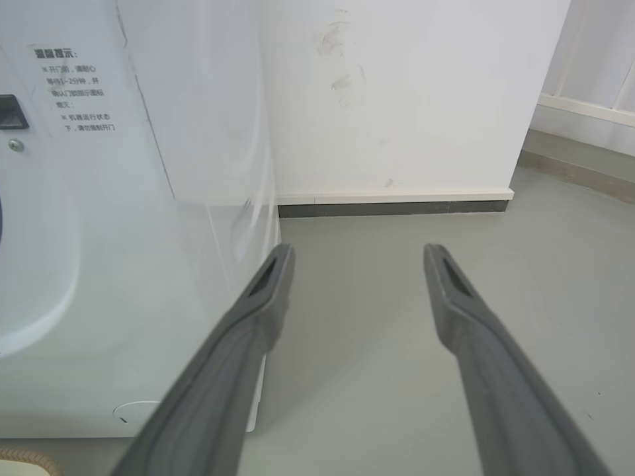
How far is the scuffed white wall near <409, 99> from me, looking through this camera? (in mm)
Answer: Approximately 781 mm.
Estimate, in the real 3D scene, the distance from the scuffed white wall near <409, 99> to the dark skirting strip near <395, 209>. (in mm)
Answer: Approximately 316 mm.
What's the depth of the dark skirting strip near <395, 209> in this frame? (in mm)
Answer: Approximately 965 mm.
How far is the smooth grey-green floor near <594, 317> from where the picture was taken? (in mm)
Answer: Approximately 630 mm.
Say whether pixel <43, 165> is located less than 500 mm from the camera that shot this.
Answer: Yep.
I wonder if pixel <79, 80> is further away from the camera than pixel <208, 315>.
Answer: Nope.
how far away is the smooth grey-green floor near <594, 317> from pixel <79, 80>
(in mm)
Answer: Approximately 885 mm.
